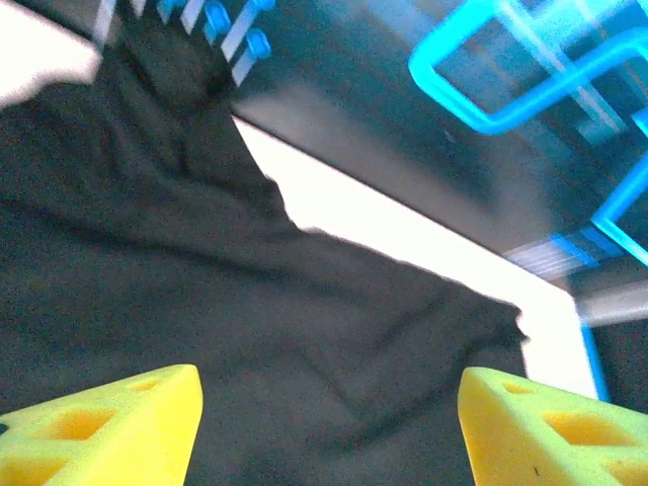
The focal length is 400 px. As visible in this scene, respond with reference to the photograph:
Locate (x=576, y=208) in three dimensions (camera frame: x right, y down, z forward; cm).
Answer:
(33.0, -4.5, 51.0)

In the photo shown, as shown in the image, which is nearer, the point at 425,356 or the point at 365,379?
the point at 365,379

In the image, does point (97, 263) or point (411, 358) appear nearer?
point (97, 263)

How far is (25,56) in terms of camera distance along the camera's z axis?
0.960 feet

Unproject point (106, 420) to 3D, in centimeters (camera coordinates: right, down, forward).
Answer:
(-3.9, 3.2, 7.0)

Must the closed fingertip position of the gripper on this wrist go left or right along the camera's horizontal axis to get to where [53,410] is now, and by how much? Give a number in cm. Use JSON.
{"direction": "left", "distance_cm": 4.9}

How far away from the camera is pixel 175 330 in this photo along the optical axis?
0.29 m

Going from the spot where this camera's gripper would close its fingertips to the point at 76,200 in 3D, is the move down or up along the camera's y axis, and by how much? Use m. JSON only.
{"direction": "up", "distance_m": 0.063}

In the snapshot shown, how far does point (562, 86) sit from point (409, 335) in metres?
0.29

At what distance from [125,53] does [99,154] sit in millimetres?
104

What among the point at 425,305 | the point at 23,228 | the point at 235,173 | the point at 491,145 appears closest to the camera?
the point at 23,228

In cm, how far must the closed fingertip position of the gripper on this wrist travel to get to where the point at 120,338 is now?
22.5

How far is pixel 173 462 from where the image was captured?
0.08 meters

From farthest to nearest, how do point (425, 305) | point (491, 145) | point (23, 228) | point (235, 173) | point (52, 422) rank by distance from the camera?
point (425, 305)
point (491, 145)
point (235, 173)
point (23, 228)
point (52, 422)

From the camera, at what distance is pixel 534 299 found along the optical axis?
65.3cm

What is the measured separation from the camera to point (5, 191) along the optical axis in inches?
9.89

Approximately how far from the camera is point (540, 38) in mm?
313

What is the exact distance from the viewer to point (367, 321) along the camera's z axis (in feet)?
1.34

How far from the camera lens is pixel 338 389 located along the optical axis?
0.36 meters

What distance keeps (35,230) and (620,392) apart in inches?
35.16

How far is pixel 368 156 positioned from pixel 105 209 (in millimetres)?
273

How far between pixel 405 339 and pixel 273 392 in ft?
0.57

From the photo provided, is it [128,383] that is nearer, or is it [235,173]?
[128,383]

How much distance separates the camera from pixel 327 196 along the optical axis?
43.8 cm

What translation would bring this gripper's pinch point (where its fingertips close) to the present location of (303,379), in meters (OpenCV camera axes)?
(-0.019, 0.084, 0.247)

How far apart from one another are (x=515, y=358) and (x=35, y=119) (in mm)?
606

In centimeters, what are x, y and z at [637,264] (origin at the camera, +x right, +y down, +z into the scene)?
(51.0, 3.6, 63.4)
